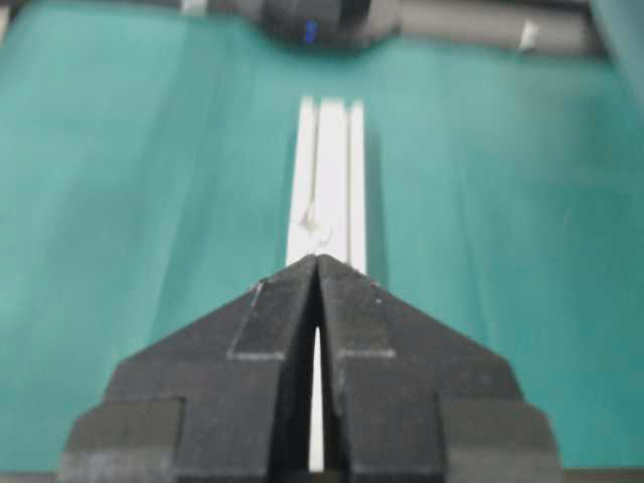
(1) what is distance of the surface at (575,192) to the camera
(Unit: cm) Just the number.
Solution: 62
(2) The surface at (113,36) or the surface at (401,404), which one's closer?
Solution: surface at (401,404)
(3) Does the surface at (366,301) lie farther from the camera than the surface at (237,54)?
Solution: no
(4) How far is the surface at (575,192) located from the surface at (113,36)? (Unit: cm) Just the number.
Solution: 50
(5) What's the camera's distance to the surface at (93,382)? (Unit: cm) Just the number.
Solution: 42
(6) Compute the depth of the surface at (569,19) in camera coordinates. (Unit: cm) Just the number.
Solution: 87
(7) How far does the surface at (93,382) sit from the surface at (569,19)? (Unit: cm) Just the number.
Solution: 77
